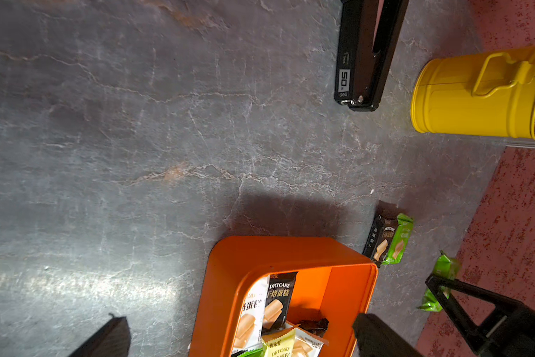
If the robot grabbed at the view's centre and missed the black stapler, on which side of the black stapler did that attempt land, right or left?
Left
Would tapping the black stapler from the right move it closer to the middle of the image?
Yes
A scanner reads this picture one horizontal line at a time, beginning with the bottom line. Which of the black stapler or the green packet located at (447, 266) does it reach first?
The green packet
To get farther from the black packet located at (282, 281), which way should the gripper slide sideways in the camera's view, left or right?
Left
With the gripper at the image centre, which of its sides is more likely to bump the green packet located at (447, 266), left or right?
Right
